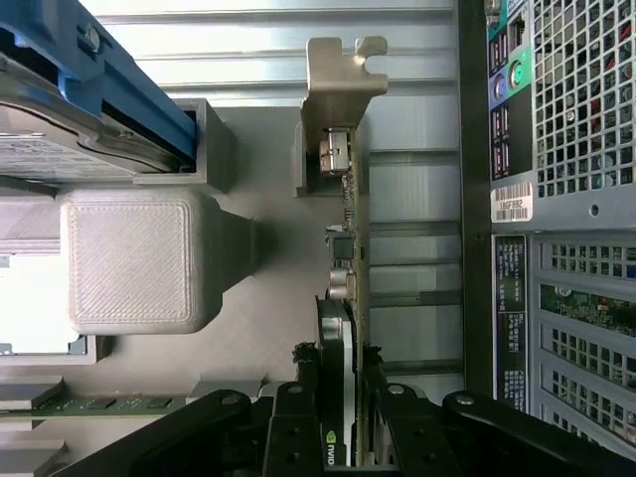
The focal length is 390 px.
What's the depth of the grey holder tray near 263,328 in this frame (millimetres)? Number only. 213
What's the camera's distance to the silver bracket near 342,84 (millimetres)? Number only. 97
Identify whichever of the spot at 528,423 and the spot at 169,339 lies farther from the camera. spot at 169,339
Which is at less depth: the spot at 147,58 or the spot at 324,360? spot at 324,360
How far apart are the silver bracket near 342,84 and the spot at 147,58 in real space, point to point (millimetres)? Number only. 168
